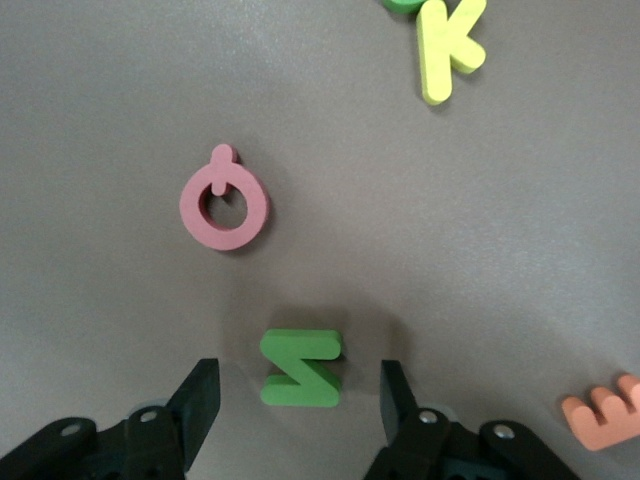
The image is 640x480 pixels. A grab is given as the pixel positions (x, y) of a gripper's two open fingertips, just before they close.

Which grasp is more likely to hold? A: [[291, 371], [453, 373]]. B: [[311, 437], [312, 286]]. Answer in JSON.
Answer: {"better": "B", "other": "finger_hits_object"}

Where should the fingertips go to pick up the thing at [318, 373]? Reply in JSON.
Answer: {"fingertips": [[236, 361], [367, 367]]}

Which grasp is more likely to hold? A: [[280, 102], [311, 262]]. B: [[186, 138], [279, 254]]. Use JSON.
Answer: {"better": "B", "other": "misses"}

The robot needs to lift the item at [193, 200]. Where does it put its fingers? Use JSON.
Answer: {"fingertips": [[208, 117], [243, 274]]}

